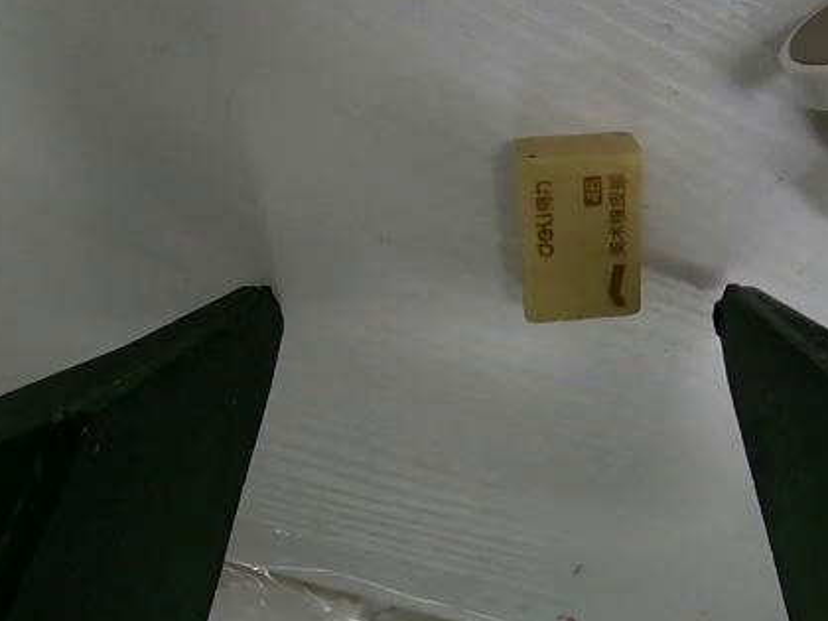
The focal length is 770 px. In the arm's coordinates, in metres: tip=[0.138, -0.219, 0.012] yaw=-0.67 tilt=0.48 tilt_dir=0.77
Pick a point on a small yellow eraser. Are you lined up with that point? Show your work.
Small yellow eraser: pixel (576, 184)
Where the gripper would land: (497, 287)
Error right in the image ≈ 0.014 m
Error up in the image ≈ 0.025 m
Image right, in the arm's axes = (cos(yaw), sin(yaw)) = (cos(-0.67), sin(-0.67)) = (0.784, -0.621)
Image up, in the arm's axes = (-sin(yaw), cos(yaw)) = (0.621, 0.784)
Move = error right × image right + error up × image up = 0.014 × (0.784, -0.621) + 0.025 × (0.621, 0.784) = (0.027, 0.011) m
Target = tip + move = (0.138, -0.219) + (0.027, 0.011) = (0.165, -0.208) m
Length of the move = √(0.027² + 0.011²) = 0.029 m
Lined up (within 0.02 m)? 0.029 ≥ 0.02, so no
